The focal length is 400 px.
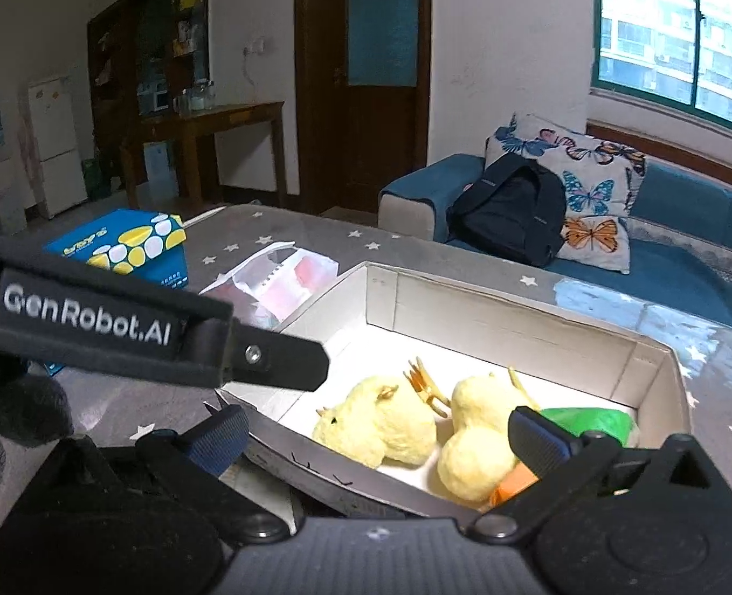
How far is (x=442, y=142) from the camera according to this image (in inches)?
76.10

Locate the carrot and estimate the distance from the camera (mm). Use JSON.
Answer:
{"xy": [587, 417], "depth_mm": 198}

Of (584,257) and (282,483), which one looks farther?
(584,257)

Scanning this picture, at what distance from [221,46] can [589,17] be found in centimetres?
227.9

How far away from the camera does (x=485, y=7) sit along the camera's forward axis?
148.6 cm

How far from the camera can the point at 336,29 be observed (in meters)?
2.08

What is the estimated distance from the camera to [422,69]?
5.829ft

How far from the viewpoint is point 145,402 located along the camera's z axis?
0.984 ft

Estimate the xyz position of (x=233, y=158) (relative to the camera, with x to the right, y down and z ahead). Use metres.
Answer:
(-0.951, -0.998, 2.632)

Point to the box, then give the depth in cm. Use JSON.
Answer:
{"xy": [512, 316], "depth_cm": 30.8}

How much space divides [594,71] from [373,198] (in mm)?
1630

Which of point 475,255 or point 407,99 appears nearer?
point 475,255

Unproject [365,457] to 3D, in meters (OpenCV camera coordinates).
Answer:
(-0.001, 0.095, 0.226)

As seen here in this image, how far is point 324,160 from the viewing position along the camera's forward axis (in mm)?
2490

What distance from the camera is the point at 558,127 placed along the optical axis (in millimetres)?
1436

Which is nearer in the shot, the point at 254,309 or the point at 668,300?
the point at 254,309

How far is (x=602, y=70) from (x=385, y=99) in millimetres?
1345

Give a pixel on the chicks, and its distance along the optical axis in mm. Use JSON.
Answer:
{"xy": [378, 424], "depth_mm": 234}

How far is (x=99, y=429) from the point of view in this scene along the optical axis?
0.879 ft

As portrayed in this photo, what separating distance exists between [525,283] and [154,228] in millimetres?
445
